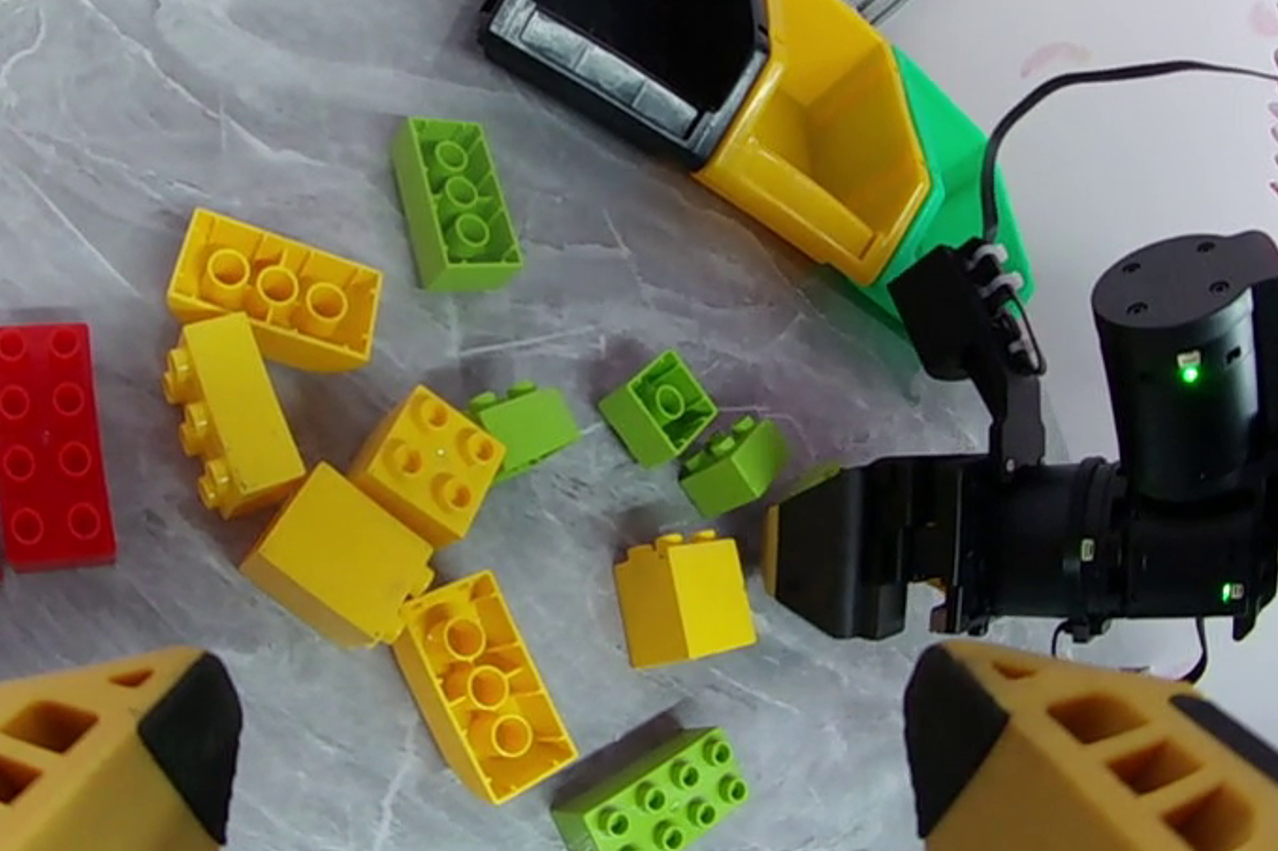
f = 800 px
Q: Suppose the green brick seen at (465, 245) stays put and the yellow brick seen at (234, 428) gets nudged away from it. Seen from the camera, does the yellow brick seen at (234, 428) slide right or left?
A: Left
Q: To pass between the yellow brick seen at (234, 428) and the green brick seen at (465, 245) without going around either, which side of the yellow brick seen at (234, 428) should the fingers skim past, left or right?
A: Right
Q: If this were one lens of a stereo pair, which would show the larger disparity between left and right images: the yellow brick seen at (234, 428) or the green brick seen at (465, 245)?
A: The yellow brick
